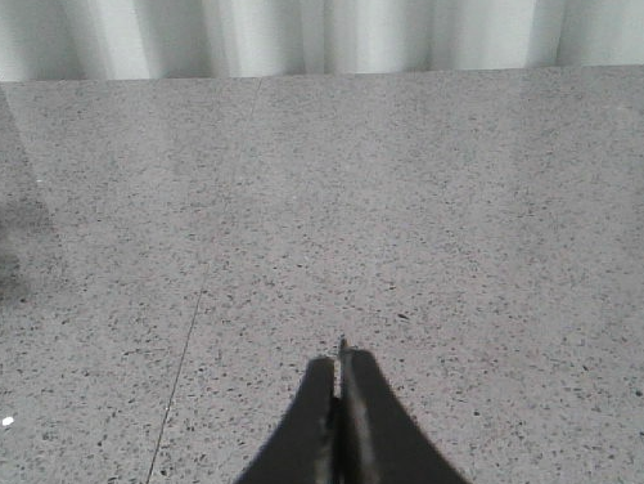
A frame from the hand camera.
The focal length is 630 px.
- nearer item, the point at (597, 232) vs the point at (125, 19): The point at (597, 232)
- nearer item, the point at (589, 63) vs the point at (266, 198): The point at (266, 198)
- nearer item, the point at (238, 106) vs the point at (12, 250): The point at (12, 250)
